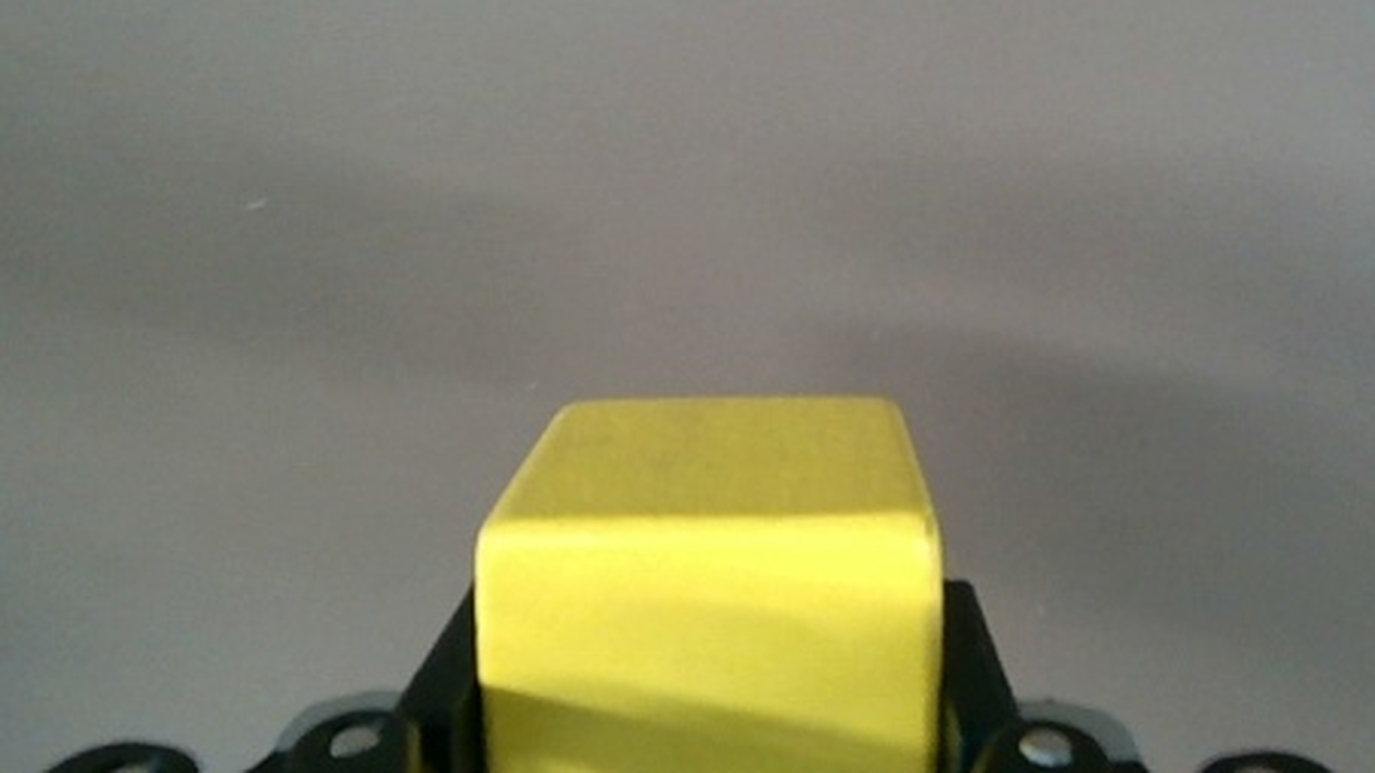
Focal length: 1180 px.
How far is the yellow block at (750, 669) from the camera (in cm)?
13.1
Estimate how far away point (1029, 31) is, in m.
0.305
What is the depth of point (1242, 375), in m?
0.324
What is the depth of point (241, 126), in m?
0.322
